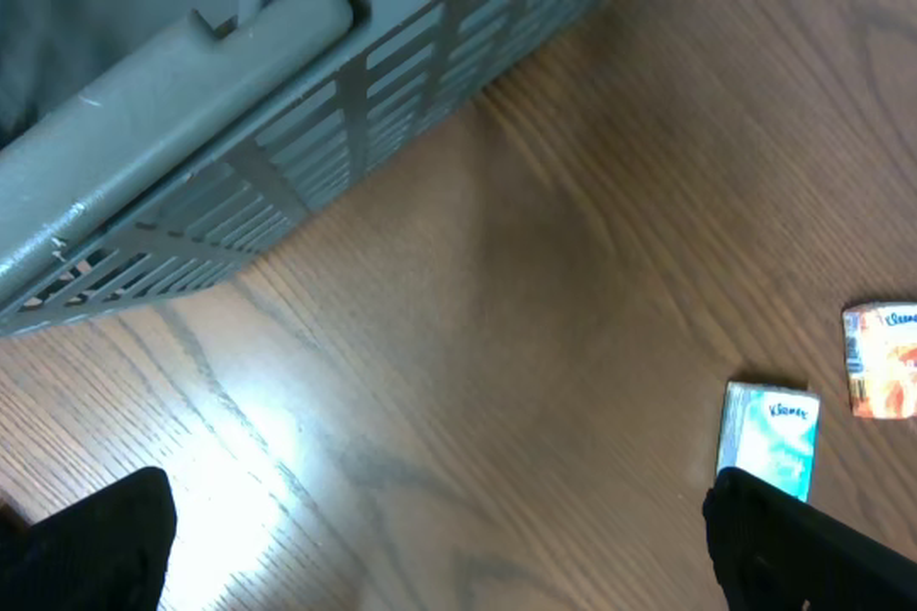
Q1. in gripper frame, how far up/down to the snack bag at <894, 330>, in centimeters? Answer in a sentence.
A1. The gripper's vertical error to the snack bag at <894, 330>, expressed in its own frame, is 9.7 centimeters down.

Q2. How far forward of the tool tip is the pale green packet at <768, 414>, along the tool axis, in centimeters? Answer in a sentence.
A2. Depth-wise, along the approach, the pale green packet at <768, 414> lies in front of the fingers by 20.9 centimeters.

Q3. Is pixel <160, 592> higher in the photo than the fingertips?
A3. No.

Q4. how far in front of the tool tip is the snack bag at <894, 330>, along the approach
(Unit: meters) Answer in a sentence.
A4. In the pointing direction, the distance still to close between the jaws and the snack bag at <894, 330> is 0.242 meters.

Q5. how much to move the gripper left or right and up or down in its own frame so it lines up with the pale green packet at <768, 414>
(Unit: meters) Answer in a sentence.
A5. To line the gripper up with the pale green packet at <768, 414> in its own frame, it should move 0.210 meters to the right and 0.140 meters down.

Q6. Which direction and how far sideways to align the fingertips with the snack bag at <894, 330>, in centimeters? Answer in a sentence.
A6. With respect to the gripper tips, the lateral displacement of the snack bag at <894, 330> is 29.8 centimeters to the right.

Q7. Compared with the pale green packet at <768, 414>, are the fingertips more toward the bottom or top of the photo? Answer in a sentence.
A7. The fingertips are nearer the bottom of the photo than the pale green packet at <768, 414>.

